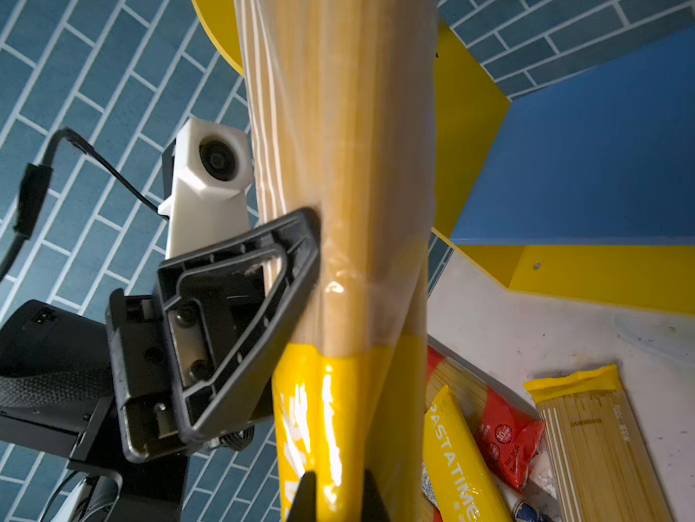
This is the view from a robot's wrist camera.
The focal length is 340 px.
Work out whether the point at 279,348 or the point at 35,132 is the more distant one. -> the point at 35,132
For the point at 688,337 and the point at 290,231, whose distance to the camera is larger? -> the point at 688,337
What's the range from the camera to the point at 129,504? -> 16.3 cm
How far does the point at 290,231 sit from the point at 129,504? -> 17.8 cm
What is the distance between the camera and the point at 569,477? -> 33.3 cm
